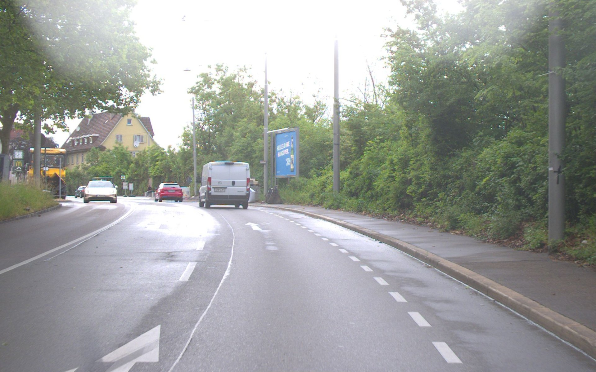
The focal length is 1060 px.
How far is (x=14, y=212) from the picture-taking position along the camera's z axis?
3117cm

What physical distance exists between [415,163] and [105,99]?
51.9 ft

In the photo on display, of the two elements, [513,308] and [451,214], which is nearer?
[513,308]

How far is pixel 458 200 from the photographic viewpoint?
27.5 m

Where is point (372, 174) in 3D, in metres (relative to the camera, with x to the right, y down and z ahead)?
(2.93, -0.32, 40.61)

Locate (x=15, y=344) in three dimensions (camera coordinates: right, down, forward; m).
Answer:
(-2.39, 1.38, 9.05)

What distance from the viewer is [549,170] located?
1938 centimetres

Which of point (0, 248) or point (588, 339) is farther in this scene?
point (0, 248)

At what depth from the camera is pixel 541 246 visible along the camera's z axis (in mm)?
18209

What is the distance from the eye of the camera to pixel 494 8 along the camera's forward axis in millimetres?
23524

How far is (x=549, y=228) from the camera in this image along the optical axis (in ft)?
65.0

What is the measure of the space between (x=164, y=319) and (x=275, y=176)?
54.9m

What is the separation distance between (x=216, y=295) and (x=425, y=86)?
17.2 metres

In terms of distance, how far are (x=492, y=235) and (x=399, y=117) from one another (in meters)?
21.2

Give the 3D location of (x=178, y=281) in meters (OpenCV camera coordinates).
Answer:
(-1.55, 1.31, 14.07)

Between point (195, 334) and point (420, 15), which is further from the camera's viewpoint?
point (420, 15)

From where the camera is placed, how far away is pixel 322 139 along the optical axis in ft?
208

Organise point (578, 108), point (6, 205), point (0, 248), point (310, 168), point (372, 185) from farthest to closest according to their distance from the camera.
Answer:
point (310, 168) → point (372, 185) → point (6, 205) → point (0, 248) → point (578, 108)

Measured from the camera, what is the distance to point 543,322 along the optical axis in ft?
35.2

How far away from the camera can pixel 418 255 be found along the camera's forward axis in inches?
769

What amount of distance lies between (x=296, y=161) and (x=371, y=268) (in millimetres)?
46416

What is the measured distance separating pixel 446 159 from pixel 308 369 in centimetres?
2148

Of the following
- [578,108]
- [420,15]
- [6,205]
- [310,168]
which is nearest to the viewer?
[578,108]
